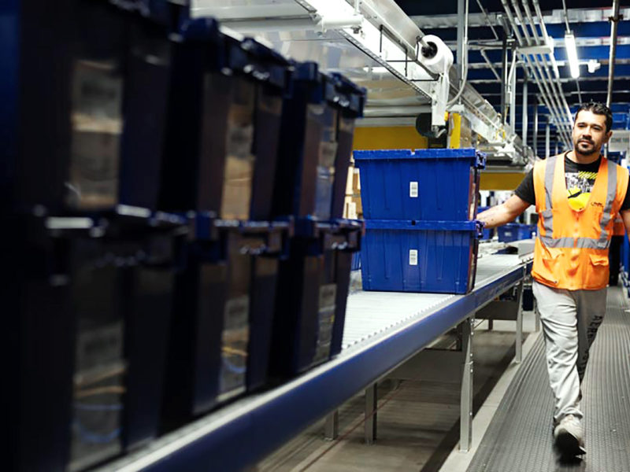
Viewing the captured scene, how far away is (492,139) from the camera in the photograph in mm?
8908

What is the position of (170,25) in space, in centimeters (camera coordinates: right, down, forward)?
(-22, -32, 110)

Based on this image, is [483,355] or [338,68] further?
[483,355]

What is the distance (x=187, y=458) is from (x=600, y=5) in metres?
8.47

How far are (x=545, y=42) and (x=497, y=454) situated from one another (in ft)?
20.4

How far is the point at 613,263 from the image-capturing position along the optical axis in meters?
12.7

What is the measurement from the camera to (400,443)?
14.5 feet

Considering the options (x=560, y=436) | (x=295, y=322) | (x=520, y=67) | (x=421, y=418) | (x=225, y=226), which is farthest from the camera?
(x=520, y=67)

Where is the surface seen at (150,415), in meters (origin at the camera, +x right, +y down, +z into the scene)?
(-0.26, 0.29, 1.14)

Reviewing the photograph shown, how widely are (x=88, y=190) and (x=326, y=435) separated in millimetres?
3716

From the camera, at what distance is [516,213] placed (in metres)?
3.99

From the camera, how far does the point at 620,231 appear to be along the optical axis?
4590 mm

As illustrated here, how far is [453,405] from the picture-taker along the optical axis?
17.6ft

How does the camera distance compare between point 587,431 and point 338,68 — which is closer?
point 587,431

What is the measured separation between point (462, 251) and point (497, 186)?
11.5 meters

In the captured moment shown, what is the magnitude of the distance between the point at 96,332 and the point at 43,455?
0.17 metres

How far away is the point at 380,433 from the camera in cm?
462

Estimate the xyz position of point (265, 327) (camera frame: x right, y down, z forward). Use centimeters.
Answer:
(-10, 19, 152)

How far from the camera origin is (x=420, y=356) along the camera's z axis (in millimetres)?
4131

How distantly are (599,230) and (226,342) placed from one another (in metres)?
2.86

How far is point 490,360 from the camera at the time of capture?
22.5 ft

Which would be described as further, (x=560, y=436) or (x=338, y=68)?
(x=338, y=68)

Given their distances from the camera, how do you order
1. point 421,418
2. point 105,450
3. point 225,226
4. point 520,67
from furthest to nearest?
point 520,67 → point 421,418 → point 225,226 → point 105,450
